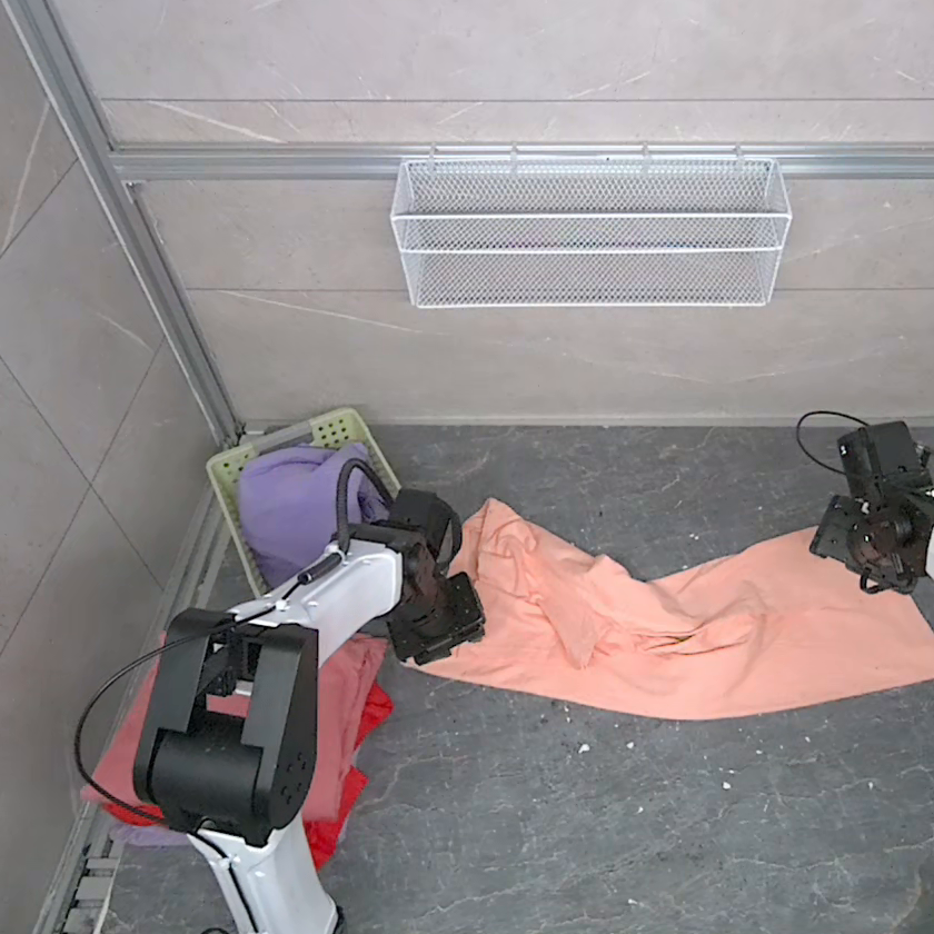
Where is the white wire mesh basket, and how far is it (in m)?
(473, 242), 0.953 m
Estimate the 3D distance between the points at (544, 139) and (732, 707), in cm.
68.7
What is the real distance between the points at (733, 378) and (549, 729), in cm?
58.7
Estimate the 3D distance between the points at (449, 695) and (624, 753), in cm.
21.4
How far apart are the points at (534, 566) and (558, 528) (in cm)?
8.2
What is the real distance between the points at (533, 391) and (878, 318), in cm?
50.2
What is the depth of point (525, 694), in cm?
95.5
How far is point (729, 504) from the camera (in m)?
1.142
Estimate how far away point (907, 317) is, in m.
1.115
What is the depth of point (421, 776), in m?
0.895
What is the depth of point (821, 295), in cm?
109.2
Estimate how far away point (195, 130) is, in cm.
91.7
